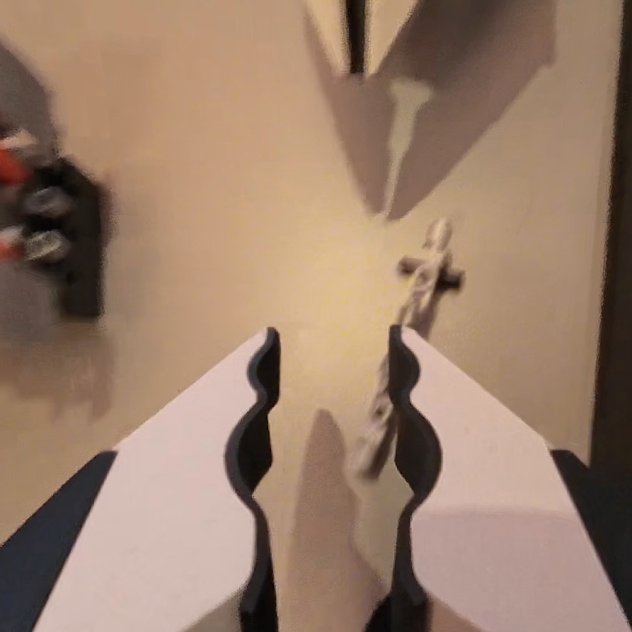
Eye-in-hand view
Camera distance of point x=433, y=324?
1) 38.1 cm 2) 21.4 cm
2) 21.4 cm
Between point x=85, y=490 and point x=94, y=265, how much farther out is the latter?
1) 14.8 cm 2) 8.9 cm
1) 14.8 cm
Tell me the distance from the viewpoint to point x=151, y=192.
1) 55.8 cm 2) 24.2 cm 3) 16.0 cm 4) 36.8 cm
2) 24.2 cm
